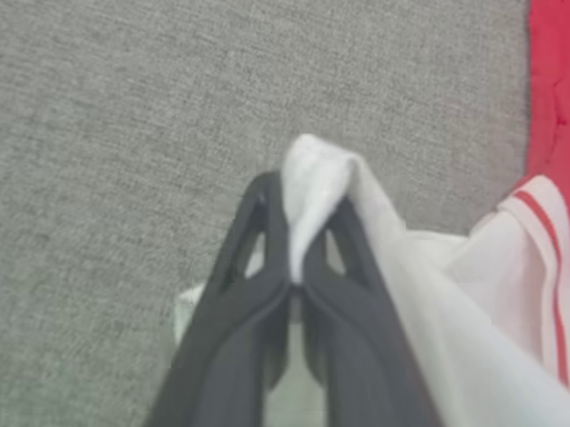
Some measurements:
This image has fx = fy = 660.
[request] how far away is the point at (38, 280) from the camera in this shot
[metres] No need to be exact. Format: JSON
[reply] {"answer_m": 0.14}
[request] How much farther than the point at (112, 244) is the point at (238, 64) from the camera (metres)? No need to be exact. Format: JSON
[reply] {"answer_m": 0.03}
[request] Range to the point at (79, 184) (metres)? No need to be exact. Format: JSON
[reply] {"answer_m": 0.16}
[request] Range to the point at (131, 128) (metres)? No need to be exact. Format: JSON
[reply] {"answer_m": 0.16}
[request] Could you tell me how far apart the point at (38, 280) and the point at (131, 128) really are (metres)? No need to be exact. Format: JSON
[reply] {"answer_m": 0.04}
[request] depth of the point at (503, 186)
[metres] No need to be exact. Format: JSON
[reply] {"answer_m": 0.18}
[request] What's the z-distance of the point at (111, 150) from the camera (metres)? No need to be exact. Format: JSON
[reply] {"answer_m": 0.16}
